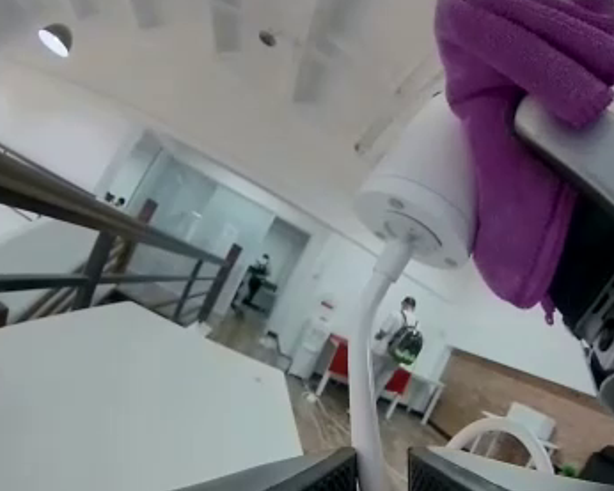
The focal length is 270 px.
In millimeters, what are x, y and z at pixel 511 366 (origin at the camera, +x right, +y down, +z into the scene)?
(2788, 1568, 2697)

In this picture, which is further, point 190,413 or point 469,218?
point 190,413

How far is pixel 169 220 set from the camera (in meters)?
5.881

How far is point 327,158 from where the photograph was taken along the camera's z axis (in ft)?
14.903

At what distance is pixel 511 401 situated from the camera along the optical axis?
239.9cm

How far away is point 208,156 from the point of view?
14.524 ft

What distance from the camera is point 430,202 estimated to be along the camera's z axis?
12.5 centimetres

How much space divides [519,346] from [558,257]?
4.087m

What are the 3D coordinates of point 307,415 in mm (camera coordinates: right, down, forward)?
(-67, 1676, 2350)

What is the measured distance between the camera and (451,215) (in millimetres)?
114

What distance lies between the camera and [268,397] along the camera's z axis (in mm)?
674

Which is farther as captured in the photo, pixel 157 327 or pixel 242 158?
pixel 242 158

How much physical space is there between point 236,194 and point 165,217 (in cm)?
157.7

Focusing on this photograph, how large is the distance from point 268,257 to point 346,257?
8.378ft

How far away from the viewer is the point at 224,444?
41.2 cm

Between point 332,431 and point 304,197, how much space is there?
135.07 inches

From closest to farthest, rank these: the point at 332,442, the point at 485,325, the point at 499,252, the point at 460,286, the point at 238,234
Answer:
the point at 499,252
the point at 332,442
the point at 485,325
the point at 460,286
the point at 238,234

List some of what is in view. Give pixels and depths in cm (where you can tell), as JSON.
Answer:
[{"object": "cloth", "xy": [515, 222], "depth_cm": 10.2}, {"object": "white stem", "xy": [362, 383]}]
